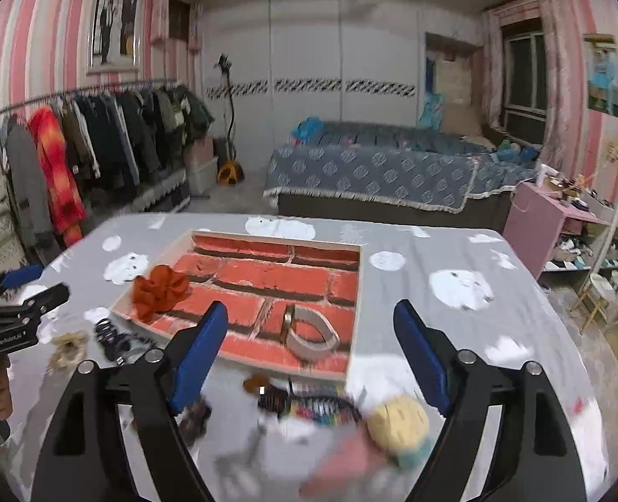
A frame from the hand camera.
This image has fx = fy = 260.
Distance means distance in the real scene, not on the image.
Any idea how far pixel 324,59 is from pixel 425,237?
Just about 3.18m.
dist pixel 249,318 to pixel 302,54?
That's roughly 3.42m.
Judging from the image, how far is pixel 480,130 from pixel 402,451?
Just about 3.78m.
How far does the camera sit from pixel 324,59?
2.61m, roughly.
